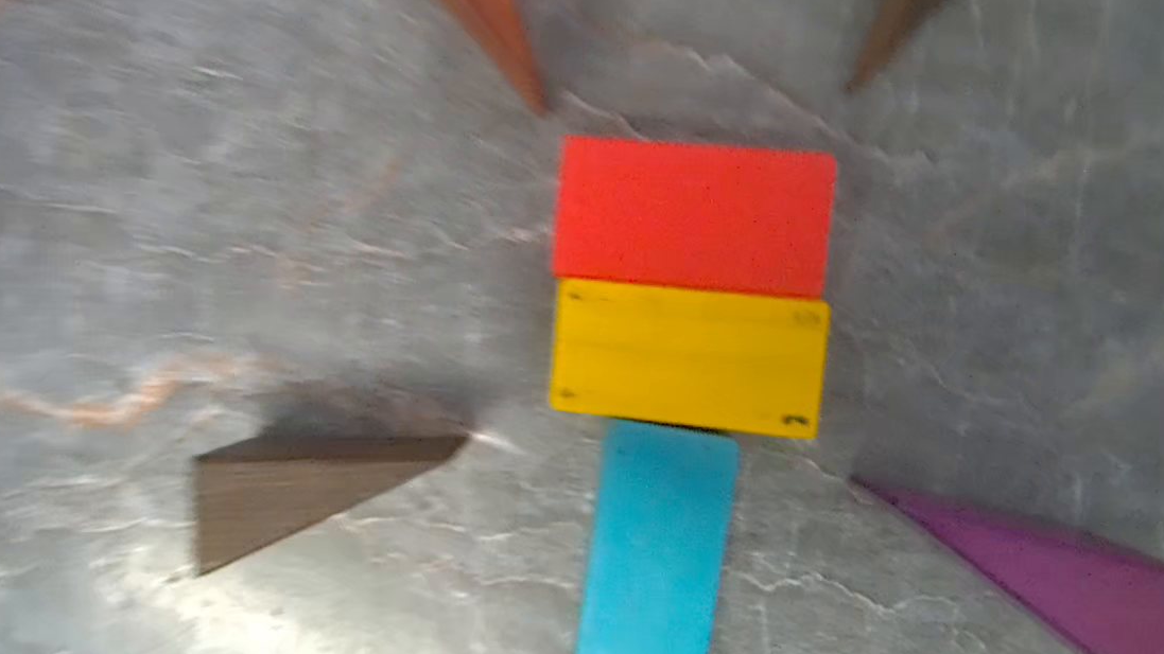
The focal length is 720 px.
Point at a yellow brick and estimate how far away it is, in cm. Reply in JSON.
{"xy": [682, 357], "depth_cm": 15.9}
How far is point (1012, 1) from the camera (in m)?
0.162
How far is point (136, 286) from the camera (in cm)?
19.0
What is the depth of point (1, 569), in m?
0.197
